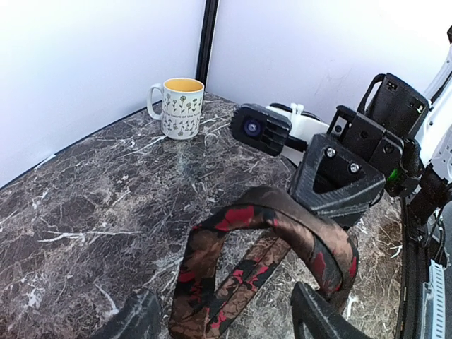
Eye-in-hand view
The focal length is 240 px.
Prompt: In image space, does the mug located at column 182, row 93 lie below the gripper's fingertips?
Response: No.

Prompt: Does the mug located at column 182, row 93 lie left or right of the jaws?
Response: left

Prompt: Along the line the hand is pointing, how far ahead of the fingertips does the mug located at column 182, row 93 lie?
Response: Around 41.4 cm forward.

